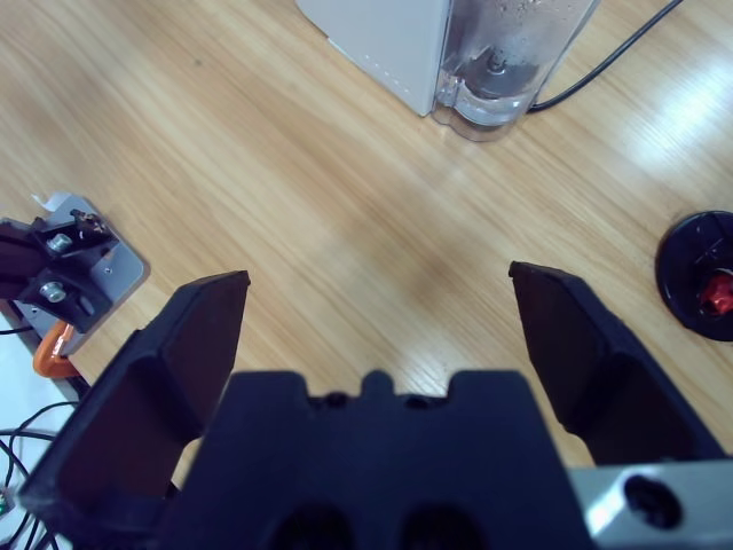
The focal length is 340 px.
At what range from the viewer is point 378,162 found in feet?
1.021

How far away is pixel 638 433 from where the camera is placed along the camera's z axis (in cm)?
6.8

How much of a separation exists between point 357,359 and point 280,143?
211 millimetres

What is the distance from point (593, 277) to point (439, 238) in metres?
0.135

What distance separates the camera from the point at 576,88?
1.007 feet

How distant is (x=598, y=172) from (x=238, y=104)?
33.7 centimetres

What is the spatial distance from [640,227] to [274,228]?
1.055ft

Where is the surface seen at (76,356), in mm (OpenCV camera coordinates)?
(-267, 59, 299)

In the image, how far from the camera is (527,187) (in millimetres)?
302

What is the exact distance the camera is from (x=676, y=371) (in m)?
0.277

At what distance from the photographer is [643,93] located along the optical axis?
0.307 m

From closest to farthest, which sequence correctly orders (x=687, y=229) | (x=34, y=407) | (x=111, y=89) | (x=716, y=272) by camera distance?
1. (x=716, y=272)
2. (x=687, y=229)
3. (x=34, y=407)
4. (x=111, y=89)

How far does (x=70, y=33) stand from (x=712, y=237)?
0.654 m

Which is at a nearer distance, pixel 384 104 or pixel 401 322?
pixel 401 322

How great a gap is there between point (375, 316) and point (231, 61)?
287mm

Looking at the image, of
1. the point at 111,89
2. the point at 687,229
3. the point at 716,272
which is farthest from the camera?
the point at 111,89

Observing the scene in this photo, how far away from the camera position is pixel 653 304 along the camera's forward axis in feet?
0.934

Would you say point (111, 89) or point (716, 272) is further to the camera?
point (111, 89)

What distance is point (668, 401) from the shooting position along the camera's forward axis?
0.062 m

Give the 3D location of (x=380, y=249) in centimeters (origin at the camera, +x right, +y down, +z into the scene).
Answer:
(0.4, -3.7, 30.0)

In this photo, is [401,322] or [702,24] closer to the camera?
[401,322]

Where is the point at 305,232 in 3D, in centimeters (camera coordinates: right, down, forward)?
(-6.3, -5.3, 30.5)

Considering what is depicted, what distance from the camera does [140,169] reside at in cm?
32.0
